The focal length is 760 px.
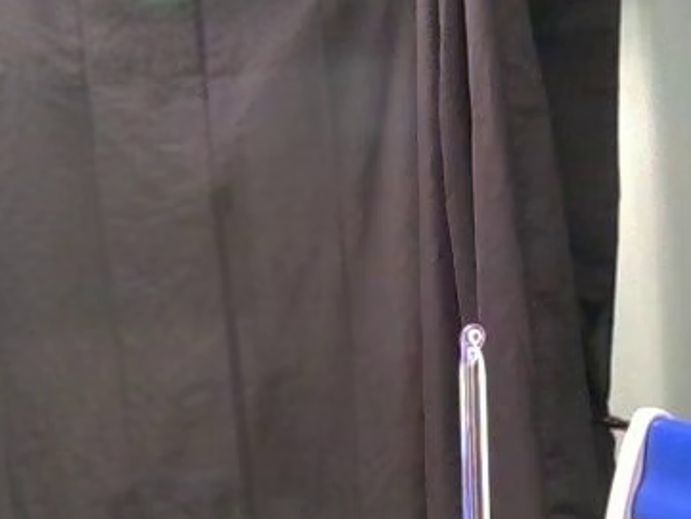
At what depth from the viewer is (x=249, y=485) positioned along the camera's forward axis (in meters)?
1.17

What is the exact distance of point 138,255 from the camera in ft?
4.03

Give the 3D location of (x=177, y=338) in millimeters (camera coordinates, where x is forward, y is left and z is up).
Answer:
(1211, 261, -125)

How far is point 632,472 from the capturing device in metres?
0.47

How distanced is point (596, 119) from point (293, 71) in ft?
1.59

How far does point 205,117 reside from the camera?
1.24 m

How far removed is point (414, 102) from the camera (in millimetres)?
1189

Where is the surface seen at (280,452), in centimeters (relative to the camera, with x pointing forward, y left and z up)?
(117.4, 10.0, -30.2)

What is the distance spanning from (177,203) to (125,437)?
1.229 feet

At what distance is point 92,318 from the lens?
1227 mm

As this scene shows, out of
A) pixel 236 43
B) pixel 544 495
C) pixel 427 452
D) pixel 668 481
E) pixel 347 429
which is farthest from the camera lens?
pixel 236 43

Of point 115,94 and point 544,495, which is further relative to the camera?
point 115,94

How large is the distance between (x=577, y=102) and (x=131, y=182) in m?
0.71

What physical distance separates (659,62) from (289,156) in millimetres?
604

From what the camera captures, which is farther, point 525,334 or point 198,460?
point 198,460

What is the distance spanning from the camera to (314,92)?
1.23m

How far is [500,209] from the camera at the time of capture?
882mm
